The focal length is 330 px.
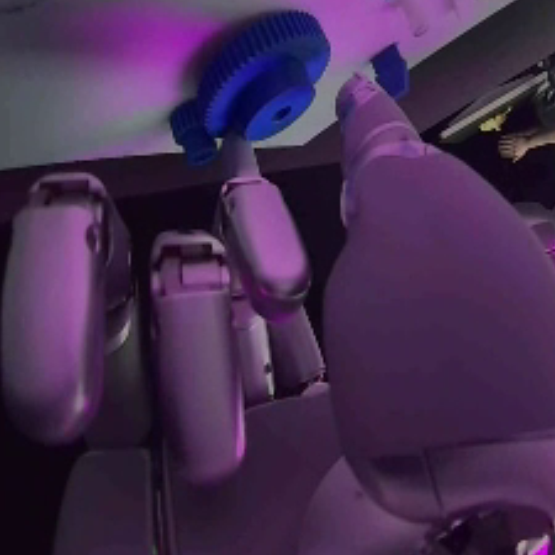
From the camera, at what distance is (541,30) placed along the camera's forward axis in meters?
0.247

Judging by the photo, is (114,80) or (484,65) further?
(484,65)

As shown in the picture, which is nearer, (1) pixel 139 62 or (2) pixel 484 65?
(1) pixel 139 62

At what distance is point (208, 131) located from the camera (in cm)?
14.2

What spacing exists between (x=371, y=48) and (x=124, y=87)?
132 mm

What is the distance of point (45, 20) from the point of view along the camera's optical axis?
6.6cm

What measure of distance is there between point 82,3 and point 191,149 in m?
0.081

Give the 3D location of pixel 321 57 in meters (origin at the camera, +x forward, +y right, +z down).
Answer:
(0.128, 0.018, -0.075)

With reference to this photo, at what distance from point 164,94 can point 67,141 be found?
4.7 centimetres

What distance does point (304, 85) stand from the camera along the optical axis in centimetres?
12.3

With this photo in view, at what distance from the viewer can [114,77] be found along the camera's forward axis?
10.3 centimetres

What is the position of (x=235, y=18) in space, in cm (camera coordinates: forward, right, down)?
(10.1, -1.7, -7.1)

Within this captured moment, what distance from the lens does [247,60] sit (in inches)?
4.33

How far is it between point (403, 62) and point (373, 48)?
0.021 metres

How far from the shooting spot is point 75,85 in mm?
95

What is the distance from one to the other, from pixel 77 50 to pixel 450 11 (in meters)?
0.188

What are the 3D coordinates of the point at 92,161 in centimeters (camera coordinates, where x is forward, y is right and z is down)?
(16.7, -10.4, -4.7)

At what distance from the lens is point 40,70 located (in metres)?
0.081

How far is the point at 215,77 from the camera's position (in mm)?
117
